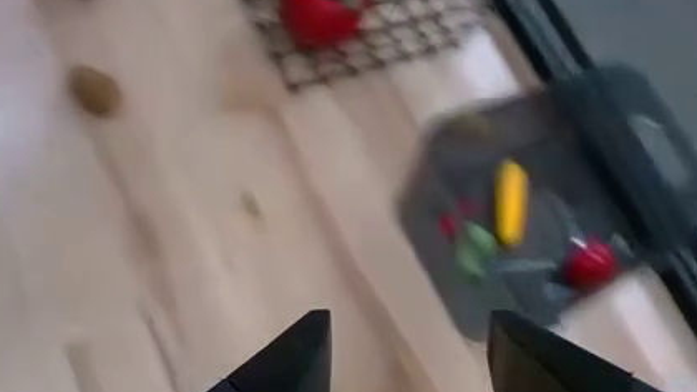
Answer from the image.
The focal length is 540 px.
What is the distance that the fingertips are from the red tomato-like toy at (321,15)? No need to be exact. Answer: roughly 31 cm
